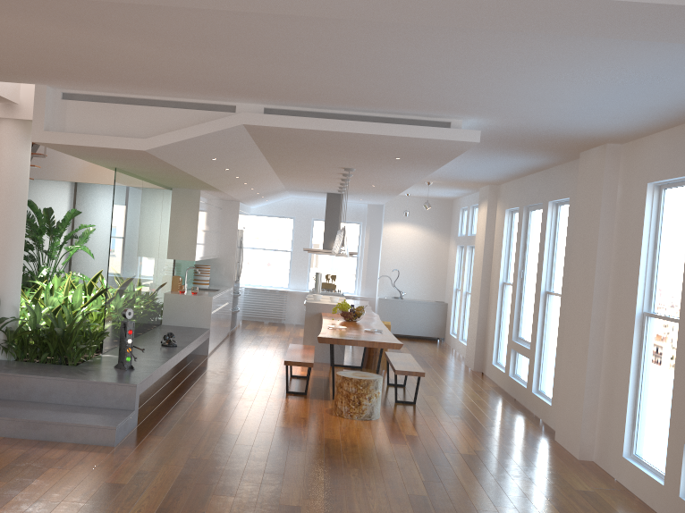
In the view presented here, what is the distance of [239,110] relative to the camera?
614cm

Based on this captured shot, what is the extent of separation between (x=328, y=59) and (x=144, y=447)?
3.32 m

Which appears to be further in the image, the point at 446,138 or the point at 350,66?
the point at 446,138

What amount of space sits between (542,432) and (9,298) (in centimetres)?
524

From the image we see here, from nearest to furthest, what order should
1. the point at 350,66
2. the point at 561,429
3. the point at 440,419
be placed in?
the point at 350,66
the point at 561,429
the point at 440,419

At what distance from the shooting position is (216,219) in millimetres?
12685

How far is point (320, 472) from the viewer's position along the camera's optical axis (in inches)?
228

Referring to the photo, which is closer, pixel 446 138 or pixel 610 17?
pixel 610 17

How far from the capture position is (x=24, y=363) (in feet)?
23.1

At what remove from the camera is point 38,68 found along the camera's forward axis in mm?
5332

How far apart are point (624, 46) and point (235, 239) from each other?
396 inches

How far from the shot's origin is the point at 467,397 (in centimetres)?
942

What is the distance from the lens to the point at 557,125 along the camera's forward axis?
20.1ft

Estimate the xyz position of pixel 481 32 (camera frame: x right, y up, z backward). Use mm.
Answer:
(645, 1043, -3736)

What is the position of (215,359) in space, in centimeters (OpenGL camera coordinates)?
(-170, -138, -1055)

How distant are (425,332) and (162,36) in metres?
11.5

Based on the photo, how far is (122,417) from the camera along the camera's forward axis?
20.5 ft

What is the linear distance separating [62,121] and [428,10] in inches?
152

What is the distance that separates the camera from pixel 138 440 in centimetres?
619

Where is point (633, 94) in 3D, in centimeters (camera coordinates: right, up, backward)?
(174, 97, -484)

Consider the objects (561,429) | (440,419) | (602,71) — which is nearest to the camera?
(602,71)

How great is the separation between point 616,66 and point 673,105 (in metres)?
1.08

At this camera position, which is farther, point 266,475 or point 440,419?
point 440,419
